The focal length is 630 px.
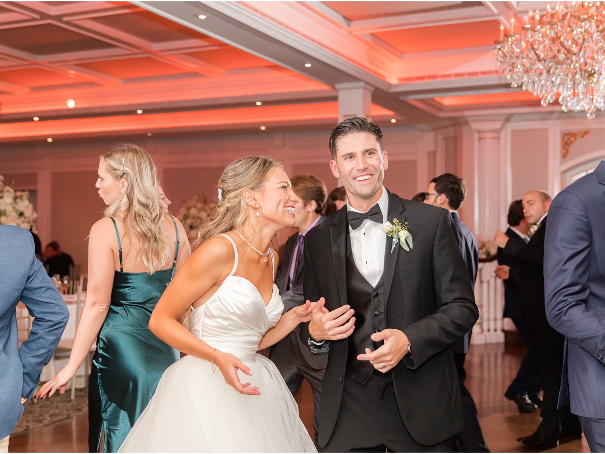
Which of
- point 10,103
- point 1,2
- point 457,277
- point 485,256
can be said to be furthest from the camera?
point 10,103

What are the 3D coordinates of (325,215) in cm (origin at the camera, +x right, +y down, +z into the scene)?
(17, -8, 459)

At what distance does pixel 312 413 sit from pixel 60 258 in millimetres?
6769

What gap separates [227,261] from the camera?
2262 mm

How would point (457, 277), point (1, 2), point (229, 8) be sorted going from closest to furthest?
point (457, 277) → point (229, 8) → point (1, 2)

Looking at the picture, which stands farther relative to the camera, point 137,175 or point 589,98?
point 589,98

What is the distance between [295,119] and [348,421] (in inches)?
368

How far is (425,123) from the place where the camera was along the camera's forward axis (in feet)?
36.1

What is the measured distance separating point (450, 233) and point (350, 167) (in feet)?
1.40

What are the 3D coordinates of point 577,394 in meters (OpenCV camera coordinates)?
(0.93, 0.56, 2.10)

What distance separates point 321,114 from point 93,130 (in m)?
4.51

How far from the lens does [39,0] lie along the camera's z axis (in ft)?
20.7

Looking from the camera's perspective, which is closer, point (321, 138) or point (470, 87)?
point (470, 87)

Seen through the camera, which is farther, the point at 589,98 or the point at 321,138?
the point at 321,138

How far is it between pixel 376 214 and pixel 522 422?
3.62 m

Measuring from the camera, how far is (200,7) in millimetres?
5137

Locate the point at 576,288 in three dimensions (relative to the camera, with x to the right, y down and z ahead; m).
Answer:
(0.87, 0.20, 2.00)

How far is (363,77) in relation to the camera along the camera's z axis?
744 cm

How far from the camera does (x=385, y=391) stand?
219 centimetres

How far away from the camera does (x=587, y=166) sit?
33.1ft

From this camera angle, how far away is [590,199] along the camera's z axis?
2030 millimetres

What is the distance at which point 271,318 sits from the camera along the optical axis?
2419mm

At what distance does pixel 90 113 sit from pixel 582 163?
317 inches
